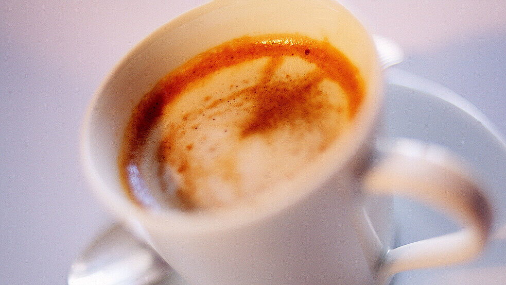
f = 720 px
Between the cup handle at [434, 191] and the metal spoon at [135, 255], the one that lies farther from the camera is the metal spoon.
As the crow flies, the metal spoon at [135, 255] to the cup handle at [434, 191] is 10 cm.
